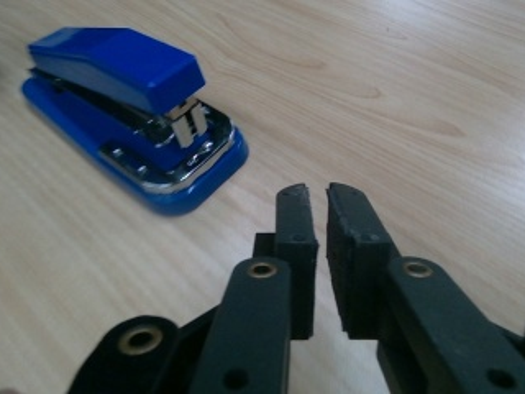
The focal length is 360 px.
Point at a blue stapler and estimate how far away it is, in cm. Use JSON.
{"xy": [112, 84], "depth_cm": 13.6}
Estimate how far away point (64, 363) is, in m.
0.125
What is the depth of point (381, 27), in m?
0.247
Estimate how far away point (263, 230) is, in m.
0.154
